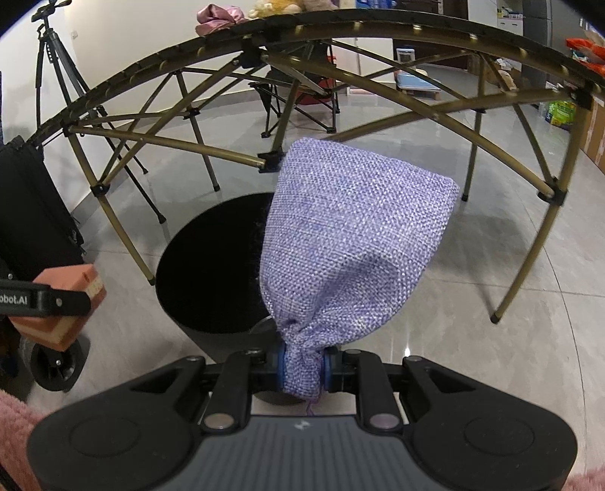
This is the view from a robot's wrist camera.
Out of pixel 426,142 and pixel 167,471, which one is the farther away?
Pixel 426,142.
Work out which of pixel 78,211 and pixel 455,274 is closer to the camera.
Pixel 455,274.
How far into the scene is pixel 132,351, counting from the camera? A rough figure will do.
Approximately 53 cm.
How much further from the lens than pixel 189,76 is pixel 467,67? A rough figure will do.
Approximately 98 cm.
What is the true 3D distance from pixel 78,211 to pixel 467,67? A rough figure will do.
Approximately 446 cm.
